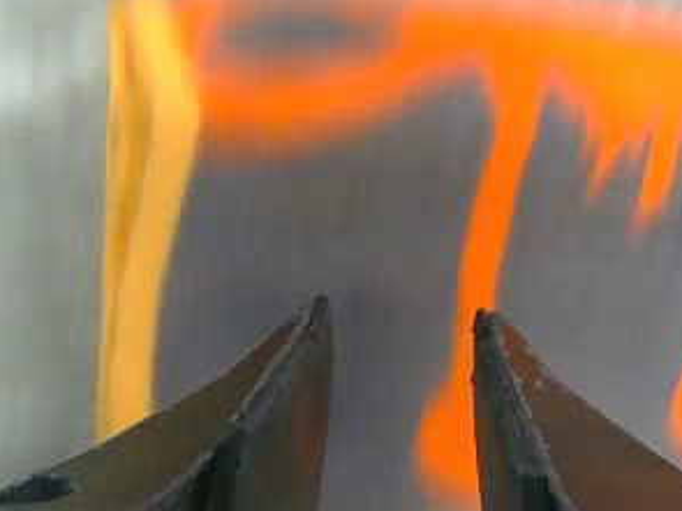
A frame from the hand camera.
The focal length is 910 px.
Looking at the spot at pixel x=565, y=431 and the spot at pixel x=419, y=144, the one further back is the spot at pixel x=419, y=144.
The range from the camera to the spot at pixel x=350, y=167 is 0.198 metres.
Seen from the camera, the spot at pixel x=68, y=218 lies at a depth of 0.197 metres.
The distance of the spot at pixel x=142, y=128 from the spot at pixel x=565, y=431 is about 0.123 metres.
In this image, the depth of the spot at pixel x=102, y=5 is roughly 0.192 metres.
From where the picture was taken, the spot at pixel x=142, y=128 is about 0.188 metres away.
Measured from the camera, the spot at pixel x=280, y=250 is 0.196 metres away.
